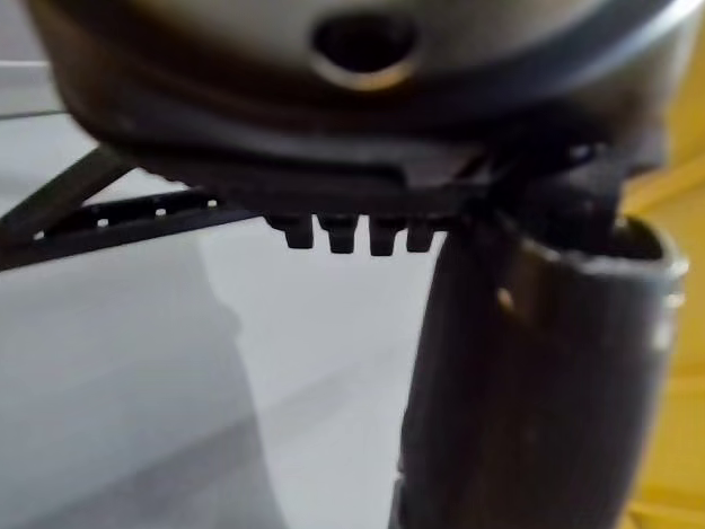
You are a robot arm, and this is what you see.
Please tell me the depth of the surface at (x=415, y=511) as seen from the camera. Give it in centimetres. 6.0 cm.
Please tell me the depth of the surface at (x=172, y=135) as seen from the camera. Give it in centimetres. 4.6 cm.
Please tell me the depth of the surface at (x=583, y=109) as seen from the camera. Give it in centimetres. 4.1 cm.
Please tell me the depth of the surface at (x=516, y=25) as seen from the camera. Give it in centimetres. 3.8 cm.
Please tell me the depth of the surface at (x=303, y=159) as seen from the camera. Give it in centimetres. 4.7 cm.
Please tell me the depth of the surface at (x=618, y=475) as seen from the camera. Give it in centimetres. 3.9 cm.
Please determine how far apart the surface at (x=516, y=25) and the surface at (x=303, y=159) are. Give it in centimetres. 2.9 cm.
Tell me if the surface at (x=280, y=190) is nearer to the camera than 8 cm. Yes.
